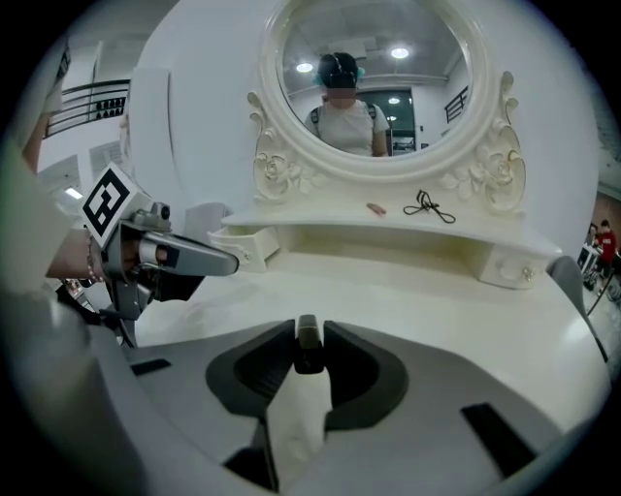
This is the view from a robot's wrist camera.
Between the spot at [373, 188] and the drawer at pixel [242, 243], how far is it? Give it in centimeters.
The distance is about 28 centimeters.
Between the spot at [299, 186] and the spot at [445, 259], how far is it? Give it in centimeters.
The distance is about 36 centimeters.
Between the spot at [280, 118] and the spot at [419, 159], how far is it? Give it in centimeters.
The distance is about 31 centimeters.
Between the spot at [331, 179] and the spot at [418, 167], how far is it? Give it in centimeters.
The distance is about 18 centimeters.
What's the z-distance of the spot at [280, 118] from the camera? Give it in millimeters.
Somewhere near 265 millimeters.
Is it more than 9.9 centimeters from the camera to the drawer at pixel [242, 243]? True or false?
true
